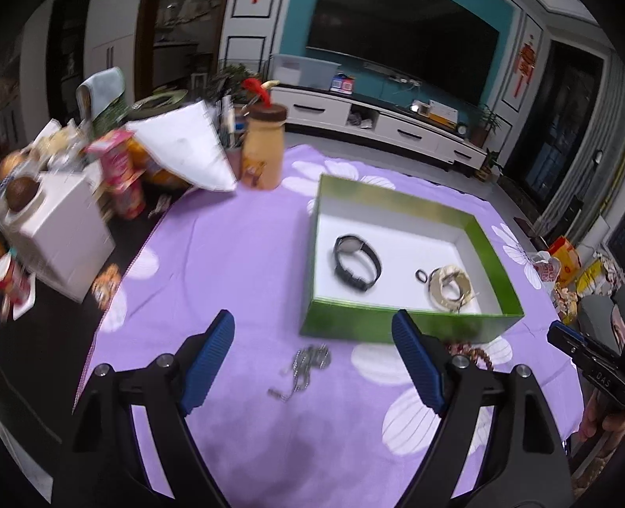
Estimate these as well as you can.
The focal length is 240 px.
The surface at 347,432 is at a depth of 17.5 cm.
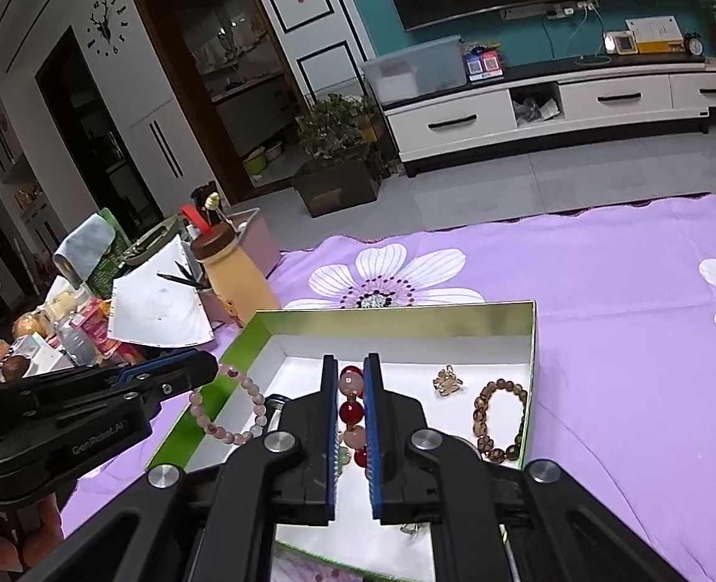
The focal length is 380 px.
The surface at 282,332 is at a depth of 40.0 cm.
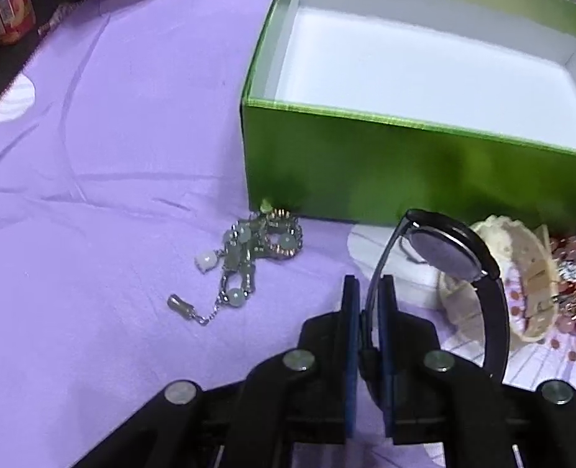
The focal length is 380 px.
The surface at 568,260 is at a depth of 17.7 cm.
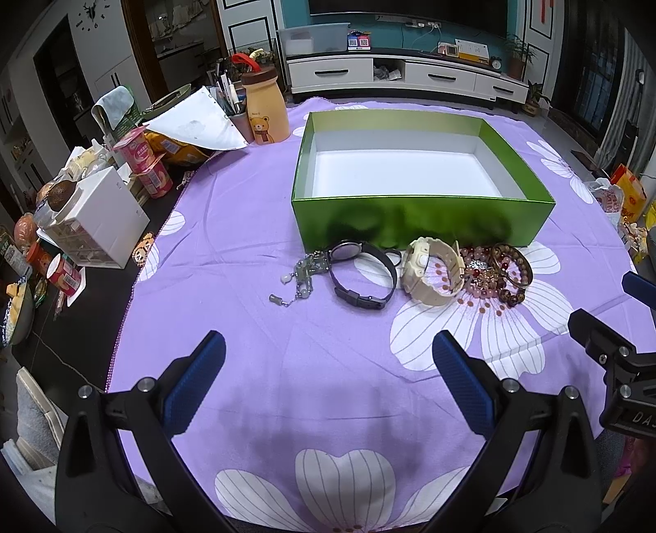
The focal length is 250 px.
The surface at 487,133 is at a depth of 29.7 cm.
